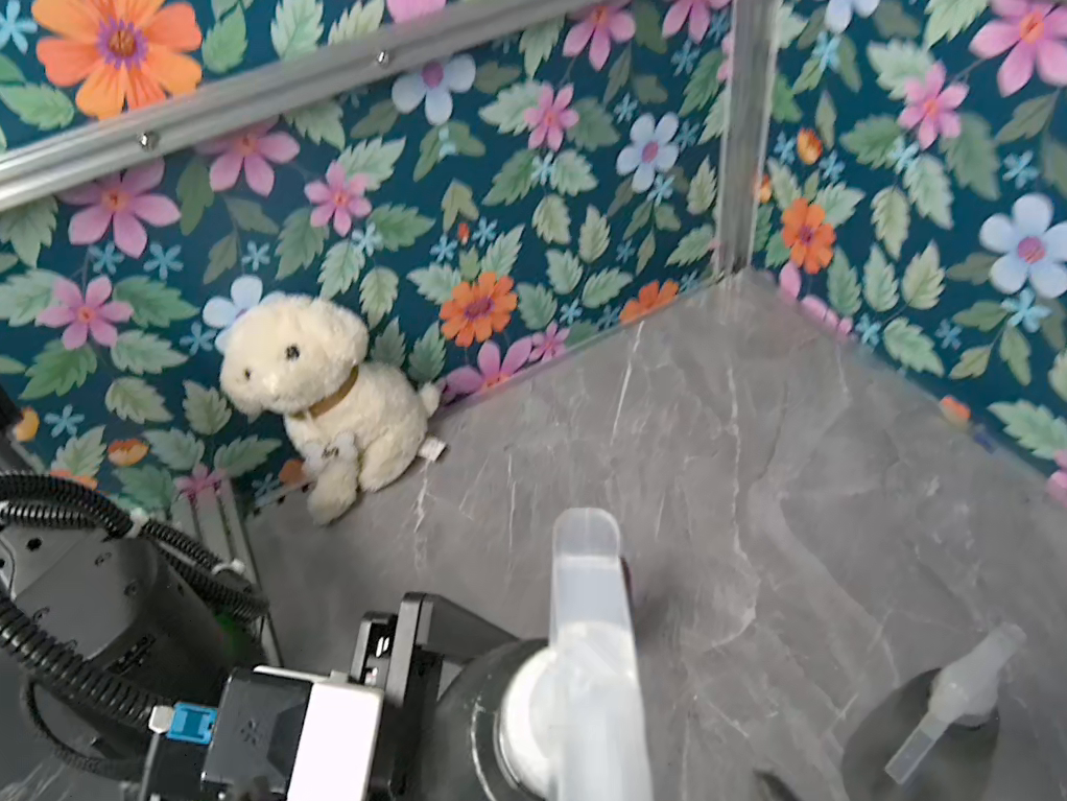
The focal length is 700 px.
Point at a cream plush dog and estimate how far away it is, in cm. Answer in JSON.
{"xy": [294, 347], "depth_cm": 70.4}
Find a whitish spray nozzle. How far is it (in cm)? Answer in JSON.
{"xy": [969, 682], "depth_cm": 37.6}
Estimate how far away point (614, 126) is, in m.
0.800
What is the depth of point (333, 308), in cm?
72.2
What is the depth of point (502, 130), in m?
0.745
